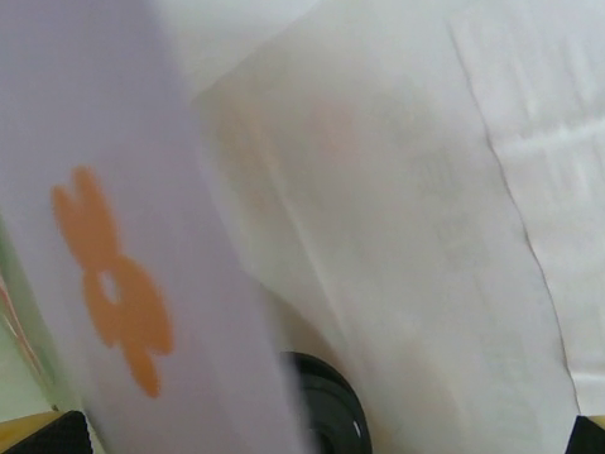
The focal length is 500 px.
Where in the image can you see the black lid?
[334, 448]

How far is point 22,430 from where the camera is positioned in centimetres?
8.2

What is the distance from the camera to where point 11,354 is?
262mm

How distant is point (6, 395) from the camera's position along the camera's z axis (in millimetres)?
258

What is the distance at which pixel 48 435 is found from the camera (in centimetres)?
8.2
